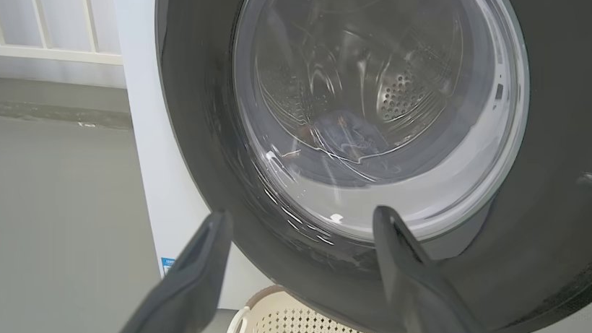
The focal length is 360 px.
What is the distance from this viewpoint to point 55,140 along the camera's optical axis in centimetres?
112.3

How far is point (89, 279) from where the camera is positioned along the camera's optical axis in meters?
0.677

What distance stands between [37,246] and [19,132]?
2.061ft

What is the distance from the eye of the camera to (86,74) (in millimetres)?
1193

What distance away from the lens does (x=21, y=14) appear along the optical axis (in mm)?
1082

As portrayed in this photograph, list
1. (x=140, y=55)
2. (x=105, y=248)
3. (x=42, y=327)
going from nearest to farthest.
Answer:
(x=140, y=55) < (x=42, y=327) < (x=105, y=248)

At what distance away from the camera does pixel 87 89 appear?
123.5 cm

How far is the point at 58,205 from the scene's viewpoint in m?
0.856

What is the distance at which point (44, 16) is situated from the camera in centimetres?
108.1

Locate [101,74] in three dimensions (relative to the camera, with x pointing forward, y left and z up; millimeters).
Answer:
(1184, 648, 308)

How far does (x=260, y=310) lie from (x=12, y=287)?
0.479 m

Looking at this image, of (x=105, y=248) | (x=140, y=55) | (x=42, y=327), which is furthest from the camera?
(x=105, y=248)

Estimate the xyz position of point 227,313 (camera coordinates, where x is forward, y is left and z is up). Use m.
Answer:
(0.622, 0.118, -0.255)

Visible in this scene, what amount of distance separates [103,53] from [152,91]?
85.1 centimetres

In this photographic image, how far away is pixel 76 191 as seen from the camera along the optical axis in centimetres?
90.5

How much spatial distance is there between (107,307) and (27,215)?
370 mm

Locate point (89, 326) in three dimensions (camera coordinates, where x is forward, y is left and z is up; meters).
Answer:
(0.591, 0.339, -0.264)

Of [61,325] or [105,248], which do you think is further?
[105,248]

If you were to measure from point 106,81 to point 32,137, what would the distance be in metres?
0.285

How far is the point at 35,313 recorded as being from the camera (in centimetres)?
60.5

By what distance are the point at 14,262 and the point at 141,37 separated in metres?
0.582
